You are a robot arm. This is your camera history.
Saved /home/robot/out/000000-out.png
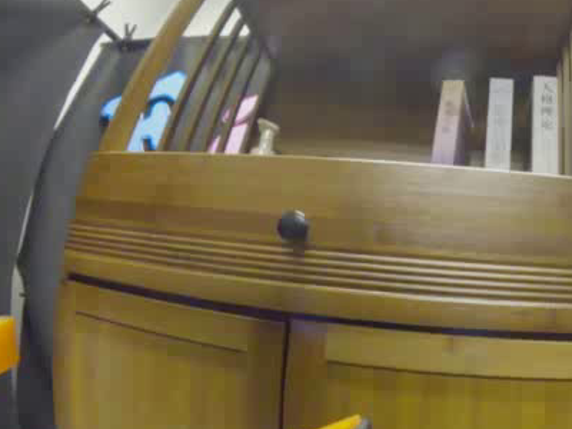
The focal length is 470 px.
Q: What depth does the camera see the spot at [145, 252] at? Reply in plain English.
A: Maybe 42.4 cm.
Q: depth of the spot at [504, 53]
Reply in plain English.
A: It's roughly 66.4 cm from the lens.
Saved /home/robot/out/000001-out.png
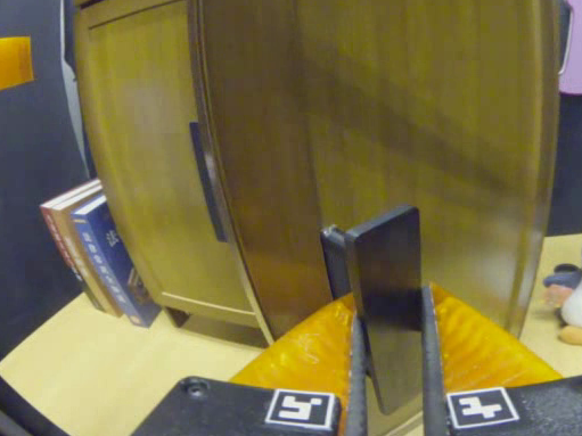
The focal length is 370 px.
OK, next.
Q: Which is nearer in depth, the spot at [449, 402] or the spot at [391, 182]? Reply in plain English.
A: The spot at [449, 402] sits closer.
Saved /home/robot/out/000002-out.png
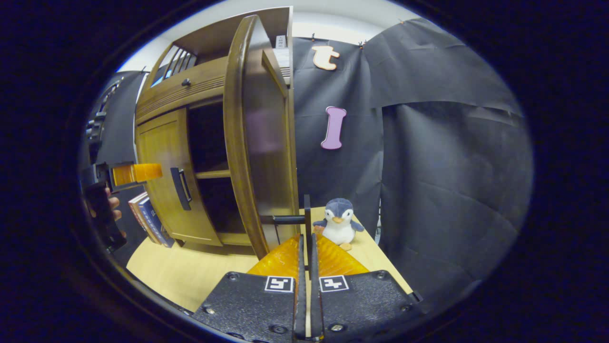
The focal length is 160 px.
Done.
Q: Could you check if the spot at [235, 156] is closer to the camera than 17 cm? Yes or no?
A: yes
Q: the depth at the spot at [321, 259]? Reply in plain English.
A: The spot at [321, 259] sits about 9.3 cm away.
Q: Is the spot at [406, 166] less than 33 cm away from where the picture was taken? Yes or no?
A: no
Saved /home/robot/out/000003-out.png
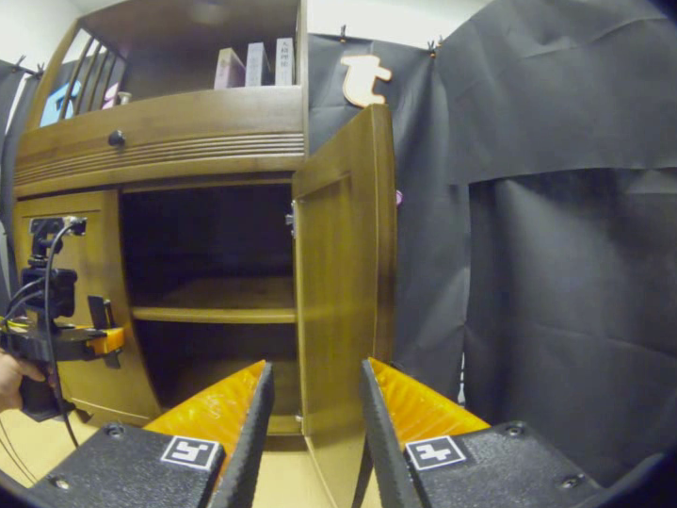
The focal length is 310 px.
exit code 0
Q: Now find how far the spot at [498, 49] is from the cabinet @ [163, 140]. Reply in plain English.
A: They're about 104.3 cm apart.
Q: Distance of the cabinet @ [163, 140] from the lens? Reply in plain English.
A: The cabinet @ [163, 140] sits about 35.7 cm away.
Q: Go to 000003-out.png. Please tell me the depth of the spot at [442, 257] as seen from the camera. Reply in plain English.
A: It's roughly 114.3 cm from the lens.
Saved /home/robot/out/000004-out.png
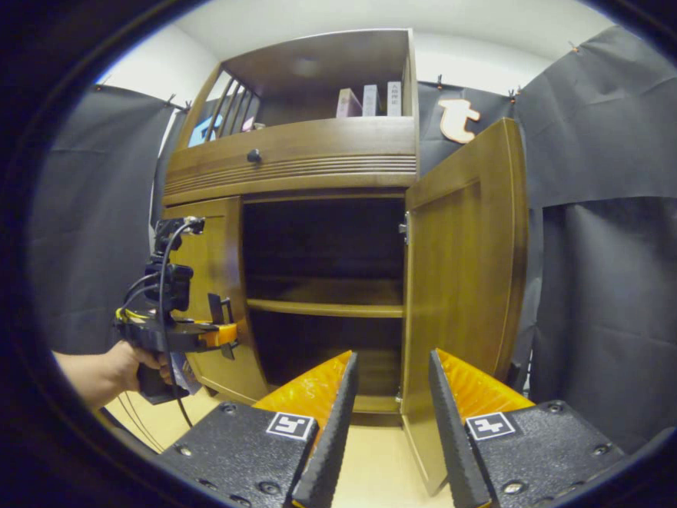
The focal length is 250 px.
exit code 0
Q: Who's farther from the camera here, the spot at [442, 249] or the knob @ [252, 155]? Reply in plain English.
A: That would be the knob @ [252, 155].
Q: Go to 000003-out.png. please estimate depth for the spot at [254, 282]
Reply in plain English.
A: I'd say 66.7 cm.
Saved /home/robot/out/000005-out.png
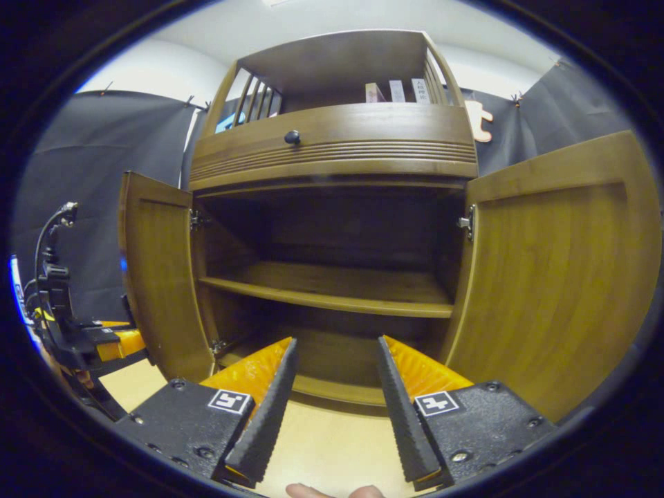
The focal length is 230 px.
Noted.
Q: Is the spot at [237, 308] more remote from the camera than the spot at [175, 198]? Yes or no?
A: yes
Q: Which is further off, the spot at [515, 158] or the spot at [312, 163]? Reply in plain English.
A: It's the spot at [515, 158].
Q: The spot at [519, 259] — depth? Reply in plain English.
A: About 15.9 cm from the camera.
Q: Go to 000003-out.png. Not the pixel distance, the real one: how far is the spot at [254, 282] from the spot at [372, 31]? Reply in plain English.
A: Just about 149.8 cm.
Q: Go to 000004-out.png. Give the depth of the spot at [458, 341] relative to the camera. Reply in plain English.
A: It's 16.0 cm away.
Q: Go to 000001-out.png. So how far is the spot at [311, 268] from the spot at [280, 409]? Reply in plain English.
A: Around 9.0 cm, point to point.
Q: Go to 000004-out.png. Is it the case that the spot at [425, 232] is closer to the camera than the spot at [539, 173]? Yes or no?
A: yes
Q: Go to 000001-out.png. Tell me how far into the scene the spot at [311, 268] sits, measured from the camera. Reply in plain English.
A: The depth is 16.2 cm.
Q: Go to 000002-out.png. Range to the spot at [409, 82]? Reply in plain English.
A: 50.6 cm from the camera.
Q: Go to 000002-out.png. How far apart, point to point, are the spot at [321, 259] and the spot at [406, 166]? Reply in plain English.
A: It comes to 81.2 cm.
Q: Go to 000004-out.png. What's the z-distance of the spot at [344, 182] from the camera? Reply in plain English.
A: Looks like 38.9 cm.
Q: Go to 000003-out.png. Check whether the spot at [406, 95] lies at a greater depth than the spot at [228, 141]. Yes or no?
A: yes
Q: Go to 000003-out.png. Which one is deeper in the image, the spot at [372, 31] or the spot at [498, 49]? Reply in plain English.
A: The spot at [372, 31], it's more distant.
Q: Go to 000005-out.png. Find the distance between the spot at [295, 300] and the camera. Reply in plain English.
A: Estimated at 40.2 cm.
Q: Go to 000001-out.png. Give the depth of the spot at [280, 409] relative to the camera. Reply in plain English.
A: I'd say 7.8 cm.
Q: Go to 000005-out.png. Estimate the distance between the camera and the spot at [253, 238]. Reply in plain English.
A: Depth: 68.6 cm.
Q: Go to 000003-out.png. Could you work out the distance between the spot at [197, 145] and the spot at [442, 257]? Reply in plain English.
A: Straight line: 100.3 cm.
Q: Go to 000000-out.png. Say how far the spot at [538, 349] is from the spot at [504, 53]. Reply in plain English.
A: 60.0 cm
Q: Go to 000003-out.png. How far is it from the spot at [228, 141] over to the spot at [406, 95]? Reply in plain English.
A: It's about 108.3 cm.
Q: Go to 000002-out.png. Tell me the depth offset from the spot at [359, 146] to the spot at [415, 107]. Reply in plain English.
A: -49.0 cm.
